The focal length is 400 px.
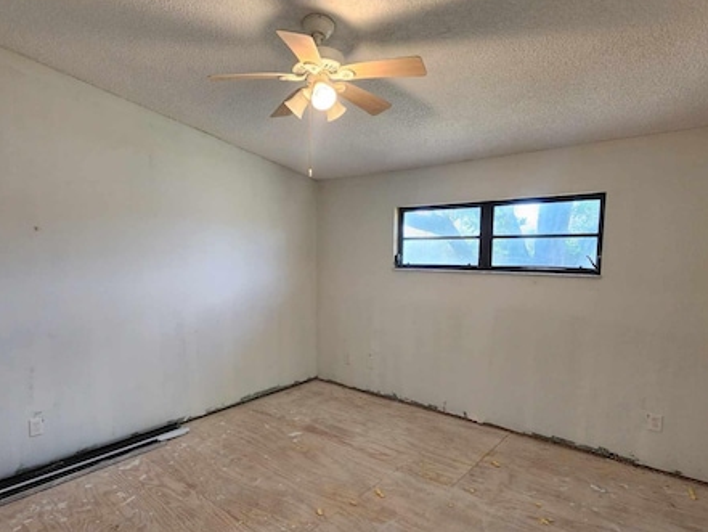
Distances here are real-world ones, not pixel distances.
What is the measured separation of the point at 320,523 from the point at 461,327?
2146mm

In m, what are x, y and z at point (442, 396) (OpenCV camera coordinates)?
(0.81, 1.25, 3.77)

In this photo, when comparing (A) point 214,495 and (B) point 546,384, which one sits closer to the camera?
(A) point 214,495

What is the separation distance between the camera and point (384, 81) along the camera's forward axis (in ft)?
8.05

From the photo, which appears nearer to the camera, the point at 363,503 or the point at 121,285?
the point at 363,503

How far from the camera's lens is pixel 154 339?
3.06 m

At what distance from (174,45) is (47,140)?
112 centimetres

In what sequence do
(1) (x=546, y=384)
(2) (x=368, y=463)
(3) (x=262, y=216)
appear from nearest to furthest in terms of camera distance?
(2) (x=368, y=463) < (1) (x=546, y=384) < (3) (x=262, y=216)

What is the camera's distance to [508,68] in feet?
7.34

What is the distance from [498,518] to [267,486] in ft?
4.49

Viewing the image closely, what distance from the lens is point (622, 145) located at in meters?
3.02

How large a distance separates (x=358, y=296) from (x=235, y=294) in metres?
1.34

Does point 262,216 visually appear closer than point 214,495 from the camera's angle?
No

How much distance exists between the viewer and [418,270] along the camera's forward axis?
13.0ft

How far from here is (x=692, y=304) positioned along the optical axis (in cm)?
276

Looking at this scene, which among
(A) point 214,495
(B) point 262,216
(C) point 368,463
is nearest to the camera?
(A) point 214,495

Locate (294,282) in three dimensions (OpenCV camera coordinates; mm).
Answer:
(-690, 200, 4401)

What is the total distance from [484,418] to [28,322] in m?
3.59

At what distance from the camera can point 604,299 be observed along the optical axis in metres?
3.05

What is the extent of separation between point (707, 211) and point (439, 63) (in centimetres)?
197

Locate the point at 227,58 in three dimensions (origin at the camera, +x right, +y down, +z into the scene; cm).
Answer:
(-74, -116, 229)

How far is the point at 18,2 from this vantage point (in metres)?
1.93

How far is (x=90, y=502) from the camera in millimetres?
2105
